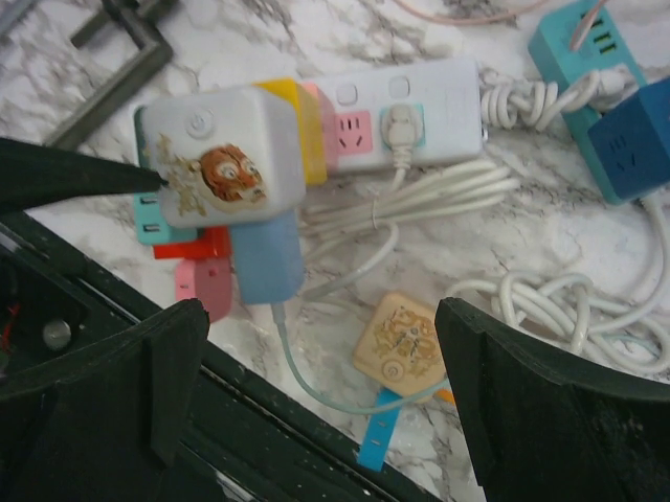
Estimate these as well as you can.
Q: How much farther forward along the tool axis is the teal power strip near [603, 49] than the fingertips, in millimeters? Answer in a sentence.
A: Along where the gripper points, the separation between its tips and the teal power strip near [603, 49] is 234 millimeters.
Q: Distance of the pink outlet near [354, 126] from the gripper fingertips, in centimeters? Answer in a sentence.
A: Measured at the fingertips, my distance to the pink outlet near [354, 126] is 22.2 centimeters.
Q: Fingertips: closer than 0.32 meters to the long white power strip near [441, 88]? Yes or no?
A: Yes.
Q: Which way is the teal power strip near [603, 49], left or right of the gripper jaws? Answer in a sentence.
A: Relative to the end effector, the teal power strip near [603, 49] falls on the right.
